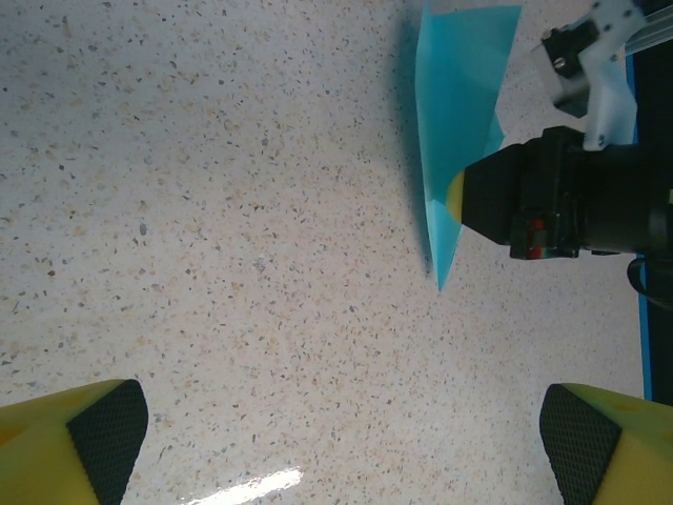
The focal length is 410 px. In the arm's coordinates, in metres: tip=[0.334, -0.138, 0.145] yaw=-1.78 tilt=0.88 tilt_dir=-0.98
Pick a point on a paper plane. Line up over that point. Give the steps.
Paper plane: at (457, 126)
Spot straight below the gripper: (164, 346)
Offset right in the image ≈ 0.195 m
Offset up in the image ≈ 0.153 m
Image right, in the arm's axes = (cos(yaw), sin(yaw)) = (cos(-1.78), sin(-1.78)) = (-0.208, -0.978)
Image up, in the arm's axes = (-sin(yaw), cos(yaw)) = (0.978, -0.208)
Move = offset right × image right + offset up × image up = 0.195 × (-0.208, -0.978) + 0.153 × (0.978, -0.208) = (0.109, -0.223) m
New position = tip + move = (0.334, -0.138) + (0.109, -0.223) = (0.443, -0.361) m
Length of the move = √(0.109² + (-0.223)²) = 0.248 m
Already lined up (within 0.02 m)? 0.248 ≥ 0.02, so no
